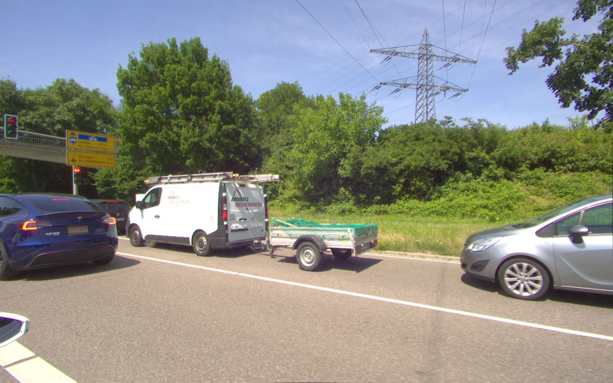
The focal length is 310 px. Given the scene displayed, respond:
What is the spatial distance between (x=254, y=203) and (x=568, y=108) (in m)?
9.71

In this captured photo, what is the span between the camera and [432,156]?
1829cm

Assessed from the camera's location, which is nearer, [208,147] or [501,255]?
[501,255]

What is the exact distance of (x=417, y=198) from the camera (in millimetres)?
18350

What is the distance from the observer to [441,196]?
709 inches

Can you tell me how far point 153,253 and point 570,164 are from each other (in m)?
21.0

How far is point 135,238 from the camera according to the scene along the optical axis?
386 inches

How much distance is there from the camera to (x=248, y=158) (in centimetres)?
2825

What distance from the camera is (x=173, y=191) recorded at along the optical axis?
351 inches

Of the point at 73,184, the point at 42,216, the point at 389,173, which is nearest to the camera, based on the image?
the point at 42,216

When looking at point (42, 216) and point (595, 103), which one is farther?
point (595, 103)

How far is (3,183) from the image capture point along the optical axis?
36.6m

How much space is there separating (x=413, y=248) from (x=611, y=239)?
4.76 meters

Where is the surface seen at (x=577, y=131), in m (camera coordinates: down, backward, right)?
(-3.98, -19.59, 16.93)

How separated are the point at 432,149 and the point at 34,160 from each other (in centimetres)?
4029

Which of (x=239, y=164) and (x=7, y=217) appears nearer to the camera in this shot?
(x=7, y=217)

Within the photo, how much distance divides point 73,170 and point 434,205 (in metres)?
48.6

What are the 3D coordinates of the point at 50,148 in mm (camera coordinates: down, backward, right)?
(-4359, -29172, -23831)

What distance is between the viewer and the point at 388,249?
8.99m

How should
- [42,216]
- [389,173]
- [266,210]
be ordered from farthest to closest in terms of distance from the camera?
[389,173] > [266,210] > [42,216]

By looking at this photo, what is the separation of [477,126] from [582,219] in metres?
15.5

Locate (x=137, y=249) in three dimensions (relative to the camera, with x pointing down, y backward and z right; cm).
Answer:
(147, -926, -501)

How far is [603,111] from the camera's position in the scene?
850cm
